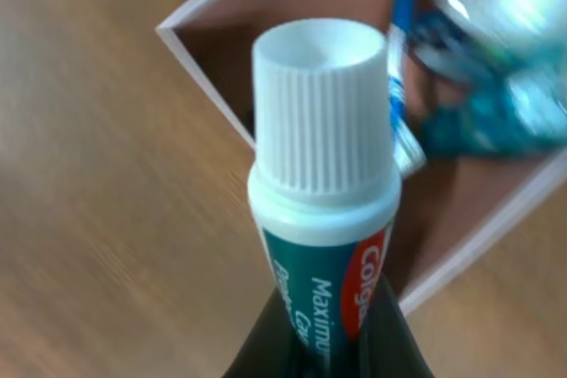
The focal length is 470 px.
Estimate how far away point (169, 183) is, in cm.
32.8
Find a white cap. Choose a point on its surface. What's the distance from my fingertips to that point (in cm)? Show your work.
Where the fingertips would meet: pixel (315, 300), depth: about 9.5 cm
White cap: pixel (325, 164), depth: about 5.8 cm
Forward = object depth - fingertip depth = 5.8 - 9.5 = -3.7 cm
Right of the fingertips: about 0.1 cm
Down from the fingertips: about -3.0 cm
Straight-line distance = sqrt(forward^2 + right^2 + down^2) = sqrt((-3.7)^2 + 0.1^2 + (-3.0)^2) = 4.8 cm
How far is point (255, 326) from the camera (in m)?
0.071
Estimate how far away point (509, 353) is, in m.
0.329
